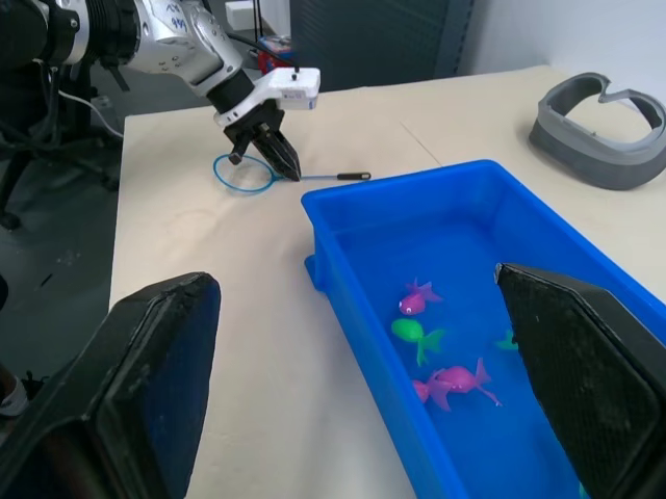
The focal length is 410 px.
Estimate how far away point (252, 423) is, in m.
0.268
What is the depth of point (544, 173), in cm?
52.0
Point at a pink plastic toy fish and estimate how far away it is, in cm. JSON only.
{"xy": [412, 304], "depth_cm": 32.7}
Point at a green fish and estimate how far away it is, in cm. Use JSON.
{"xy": [408, 330], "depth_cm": 30.6}
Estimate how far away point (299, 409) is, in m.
0.275
